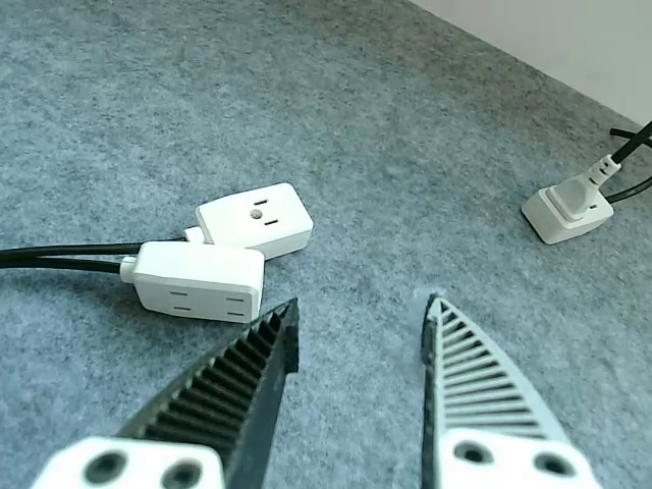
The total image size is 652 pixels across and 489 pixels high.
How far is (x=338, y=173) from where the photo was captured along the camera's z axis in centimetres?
26.8

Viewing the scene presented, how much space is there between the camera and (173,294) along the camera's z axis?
0.602 feet

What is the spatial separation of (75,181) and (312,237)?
0.117 meters

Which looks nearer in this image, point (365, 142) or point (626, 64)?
point (365, 142)

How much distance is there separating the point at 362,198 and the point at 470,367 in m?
0.171

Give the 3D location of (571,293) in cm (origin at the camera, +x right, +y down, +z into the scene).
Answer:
(13.8, 2.8, 26.0)

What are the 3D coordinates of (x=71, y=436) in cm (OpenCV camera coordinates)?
(-9.1, 6.8, 16.4)

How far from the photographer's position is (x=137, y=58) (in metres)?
0.279

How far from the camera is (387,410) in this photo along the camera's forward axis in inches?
7.75

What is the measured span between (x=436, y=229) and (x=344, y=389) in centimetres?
11.0

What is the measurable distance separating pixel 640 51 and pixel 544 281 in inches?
8.94

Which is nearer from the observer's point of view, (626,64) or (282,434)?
(282,434)

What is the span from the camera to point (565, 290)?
0.260m

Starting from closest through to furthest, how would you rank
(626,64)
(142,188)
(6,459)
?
(6,459) < (142,188) < (626,64)

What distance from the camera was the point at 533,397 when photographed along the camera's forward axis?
0.088 m

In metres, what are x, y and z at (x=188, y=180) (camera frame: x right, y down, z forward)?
(-0.071, -0.033, 0.239)

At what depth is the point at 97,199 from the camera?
0.720ft

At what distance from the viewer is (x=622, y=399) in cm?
22.9

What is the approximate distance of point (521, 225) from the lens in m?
0.281

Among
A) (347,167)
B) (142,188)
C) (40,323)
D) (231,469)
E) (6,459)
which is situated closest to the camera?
(231,469)

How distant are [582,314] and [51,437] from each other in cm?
25.6

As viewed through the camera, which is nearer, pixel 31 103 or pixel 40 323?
pixel 40 323
